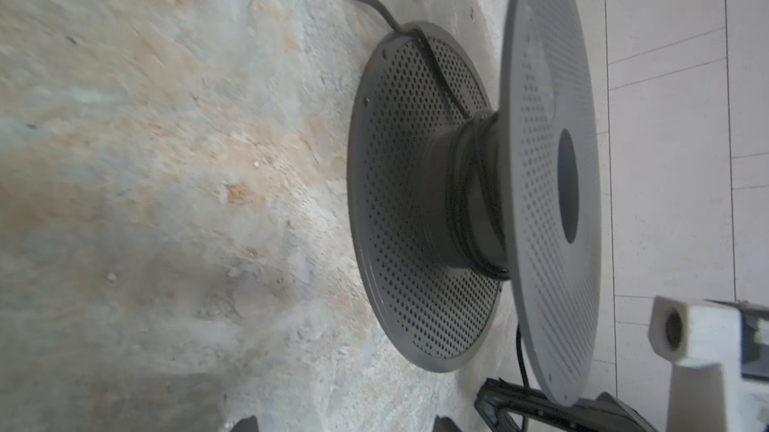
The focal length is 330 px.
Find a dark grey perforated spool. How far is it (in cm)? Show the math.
Pixel: (433, 302)
Endpoints: (378, 47), (451, 370)
Span in the image = √((451 - 378)² + (370 - 47)²) = 331 px
True span ≈ 17.1 cm
Distance = focal length × true span / span in the image = 330 × 17.1 / 331 = 17.0 cm
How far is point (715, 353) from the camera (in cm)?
15.8
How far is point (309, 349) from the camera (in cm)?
12.7
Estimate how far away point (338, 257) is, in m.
0.139
